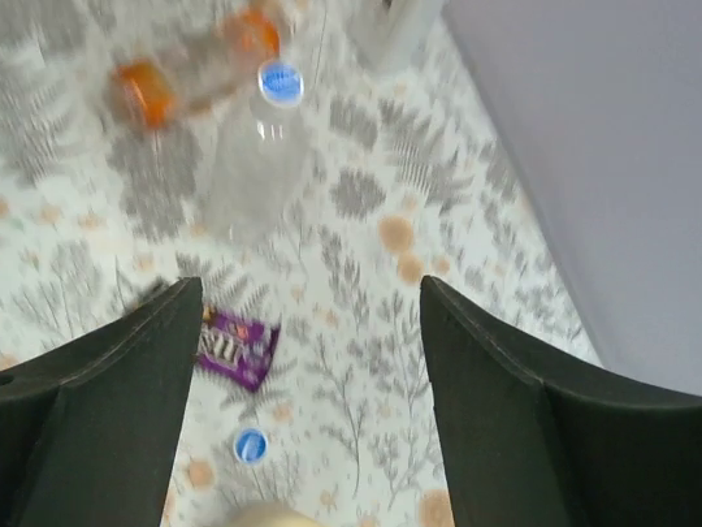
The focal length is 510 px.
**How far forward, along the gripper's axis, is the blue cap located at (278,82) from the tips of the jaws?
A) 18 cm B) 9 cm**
A

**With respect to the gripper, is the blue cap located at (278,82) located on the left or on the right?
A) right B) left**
B

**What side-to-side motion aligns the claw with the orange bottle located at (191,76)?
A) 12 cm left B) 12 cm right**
A

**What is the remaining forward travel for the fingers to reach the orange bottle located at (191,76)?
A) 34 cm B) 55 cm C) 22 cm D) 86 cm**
A

